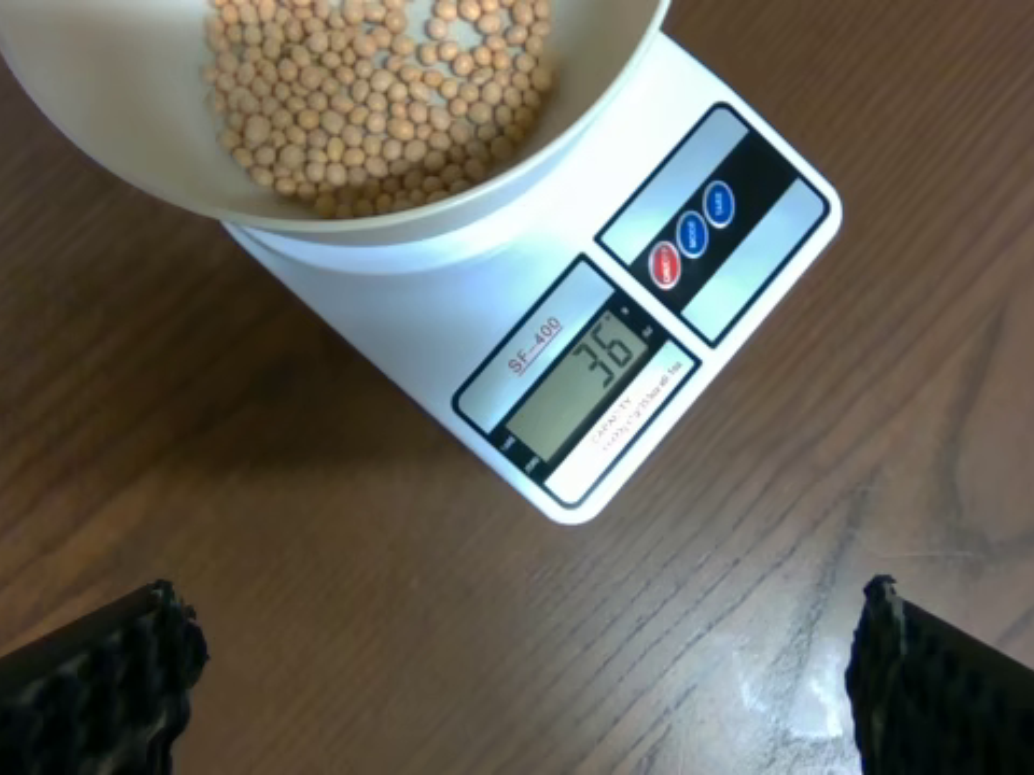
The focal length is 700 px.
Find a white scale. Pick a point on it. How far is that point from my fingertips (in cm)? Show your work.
Where the fingertips would meet: at (525, 635), depth ≈ 9.5 cm
White scale: at (556, 343), depth ≈ 23.4 cm
Forward = object depth − fingertip depth = 23.4 − 9.5 = 13.9 cm
Right of the fingertips ≈ 0.9 cm
Down from the fingertips ≈ -4.8 cm
Total distance = √(forward² + right² + down²) = √(13.9² + 0.9² + (-4.8)²) = 14.7 cm
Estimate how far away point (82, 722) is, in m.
0.076
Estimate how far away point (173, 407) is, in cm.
25.0
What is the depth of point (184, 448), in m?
0.248
